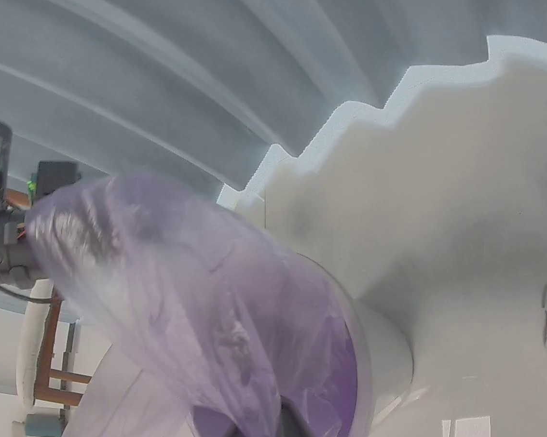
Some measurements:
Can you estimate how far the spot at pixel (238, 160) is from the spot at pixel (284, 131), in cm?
Roughly 15.9 centimeters.
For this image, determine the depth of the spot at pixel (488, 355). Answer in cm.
Roughly 22.4 centimeters.
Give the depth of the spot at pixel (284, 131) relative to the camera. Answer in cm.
Roughly 55.0 centimeters.
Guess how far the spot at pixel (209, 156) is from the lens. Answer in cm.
Roughly 61.3 centimeters.
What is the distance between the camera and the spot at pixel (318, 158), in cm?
Roughly 58.7 centimeters.
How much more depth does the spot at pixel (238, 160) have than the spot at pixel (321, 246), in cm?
Roughly 17.0 centimeters.
